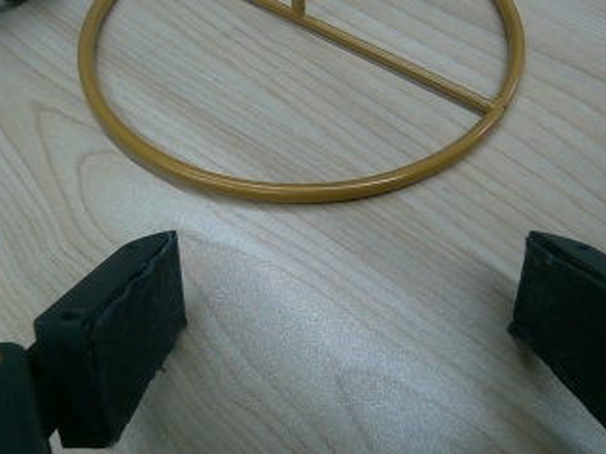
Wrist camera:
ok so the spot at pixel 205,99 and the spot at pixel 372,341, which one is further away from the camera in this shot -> the spot at pixel 205,99
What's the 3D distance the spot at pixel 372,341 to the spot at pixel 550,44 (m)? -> ~0.13 meters
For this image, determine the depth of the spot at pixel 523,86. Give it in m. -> ~0.14 meters
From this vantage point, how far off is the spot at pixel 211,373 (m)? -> ~0.10 meters
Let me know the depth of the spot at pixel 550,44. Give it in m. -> ~0.15 meters
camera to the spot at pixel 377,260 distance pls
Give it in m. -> ~0.11 meters
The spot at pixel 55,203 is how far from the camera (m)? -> ~0.12 meters
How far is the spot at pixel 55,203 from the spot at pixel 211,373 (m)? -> ~0.07 meters
